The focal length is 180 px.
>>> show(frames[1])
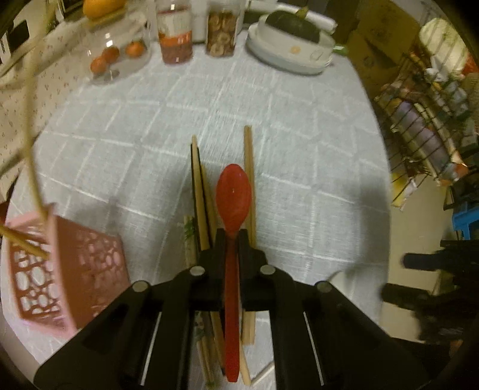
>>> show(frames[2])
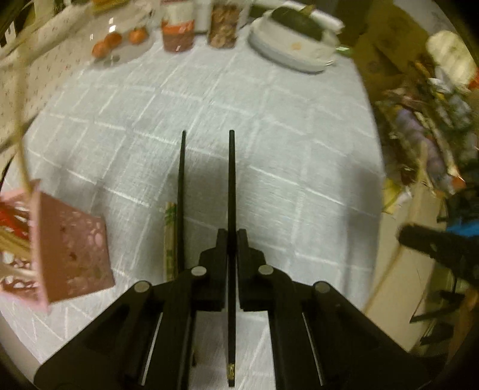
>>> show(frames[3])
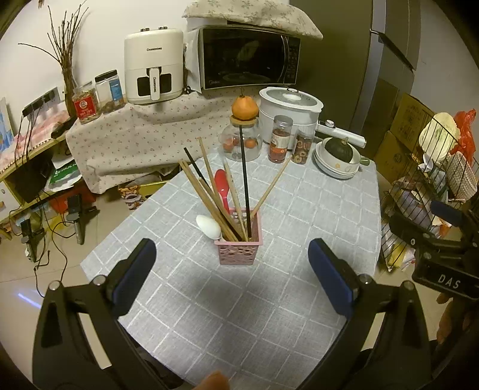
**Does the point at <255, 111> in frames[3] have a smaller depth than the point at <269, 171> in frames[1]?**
no

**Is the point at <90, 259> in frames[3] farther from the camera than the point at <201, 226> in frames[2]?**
yes

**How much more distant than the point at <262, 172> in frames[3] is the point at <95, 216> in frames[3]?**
~159 millimetres

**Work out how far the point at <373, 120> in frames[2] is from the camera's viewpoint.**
~262 millimetres

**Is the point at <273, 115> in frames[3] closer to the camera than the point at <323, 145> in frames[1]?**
no

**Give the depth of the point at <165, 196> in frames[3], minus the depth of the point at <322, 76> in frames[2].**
193 millimetres

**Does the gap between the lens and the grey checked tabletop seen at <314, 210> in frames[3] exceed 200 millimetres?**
yes

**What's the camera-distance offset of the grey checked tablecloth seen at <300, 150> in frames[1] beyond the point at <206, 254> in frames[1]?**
~123 millimetres

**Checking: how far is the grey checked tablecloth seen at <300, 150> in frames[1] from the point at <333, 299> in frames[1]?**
~186 millimetres

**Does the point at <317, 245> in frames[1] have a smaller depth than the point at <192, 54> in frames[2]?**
yes

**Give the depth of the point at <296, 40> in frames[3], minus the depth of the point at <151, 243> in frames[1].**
406 millimetres

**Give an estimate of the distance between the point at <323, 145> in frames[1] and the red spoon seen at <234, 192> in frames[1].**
~161 millimetres

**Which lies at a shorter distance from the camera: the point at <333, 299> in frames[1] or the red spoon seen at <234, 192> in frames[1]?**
the point at <333, 299> in frames[1]

